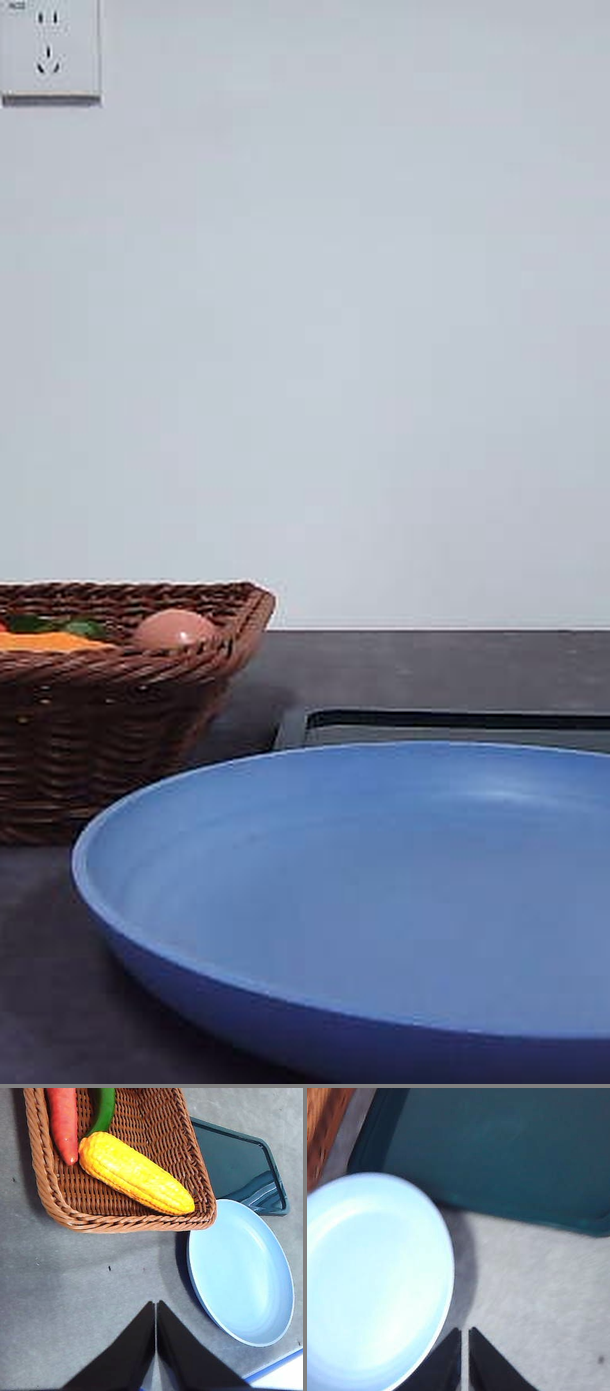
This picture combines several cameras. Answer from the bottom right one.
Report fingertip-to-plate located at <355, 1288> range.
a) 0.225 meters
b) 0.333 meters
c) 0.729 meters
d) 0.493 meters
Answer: a) 0.225 meters
